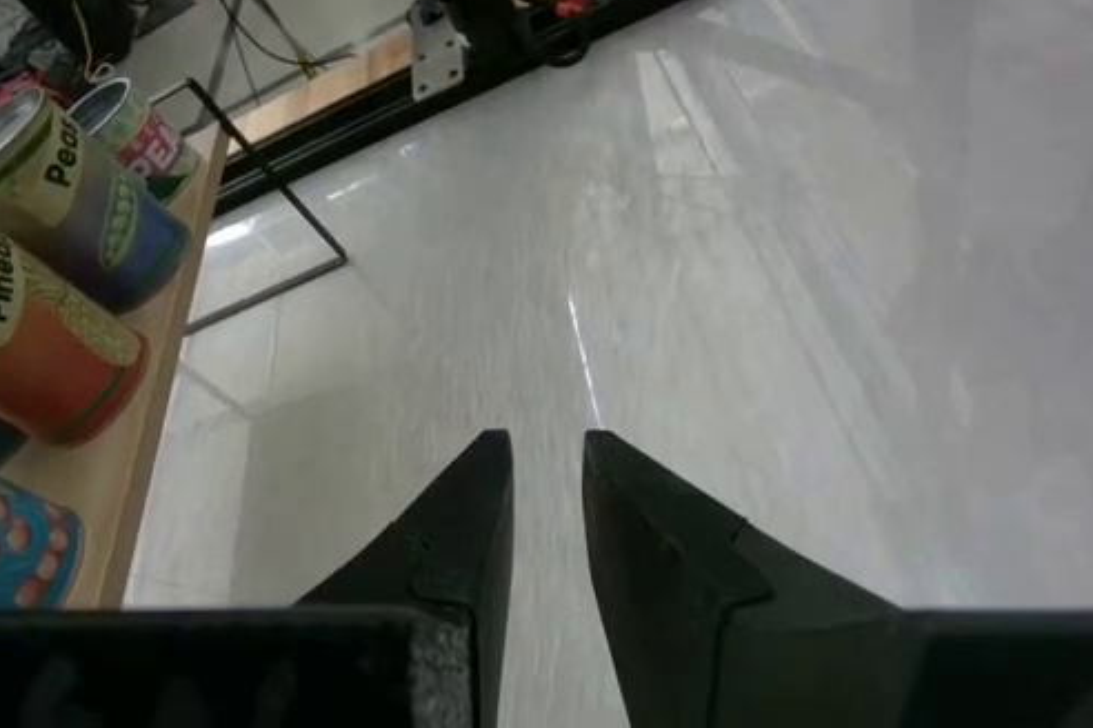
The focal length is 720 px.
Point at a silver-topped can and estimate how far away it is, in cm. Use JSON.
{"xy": [112, 114], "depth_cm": 38.8}
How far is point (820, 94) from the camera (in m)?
0.457
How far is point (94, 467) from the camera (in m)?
0.311
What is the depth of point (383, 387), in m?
0.476
